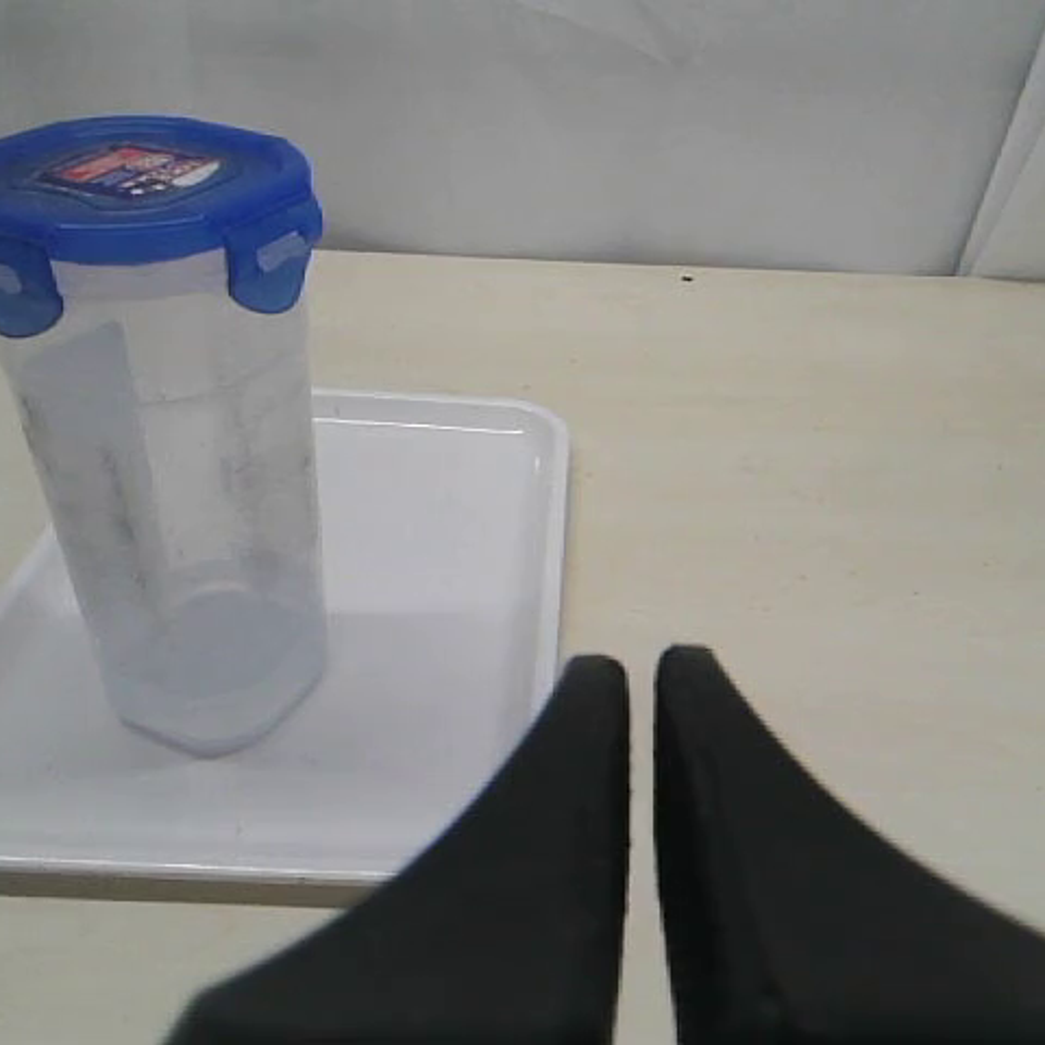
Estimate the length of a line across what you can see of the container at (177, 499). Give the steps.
Real size ~ 18.5 cm
Opposite edges: (122, 116), (135, 730)
Size in pixels = sqrt((135 - 122)**2 + (730 - 116)**2) = 614 px
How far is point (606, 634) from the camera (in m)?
0.41
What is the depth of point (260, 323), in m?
0.26
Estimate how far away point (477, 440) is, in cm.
51.6
